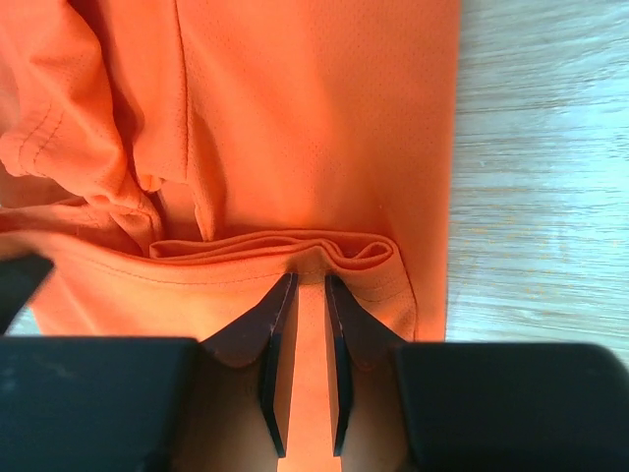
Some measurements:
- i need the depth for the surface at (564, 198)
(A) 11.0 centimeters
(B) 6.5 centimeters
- (A)
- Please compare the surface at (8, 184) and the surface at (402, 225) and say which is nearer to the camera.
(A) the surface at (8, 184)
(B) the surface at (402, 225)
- (B)
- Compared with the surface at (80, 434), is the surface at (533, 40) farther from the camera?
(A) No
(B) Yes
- (B)
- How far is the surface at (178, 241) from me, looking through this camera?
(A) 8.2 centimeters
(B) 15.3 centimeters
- (B)
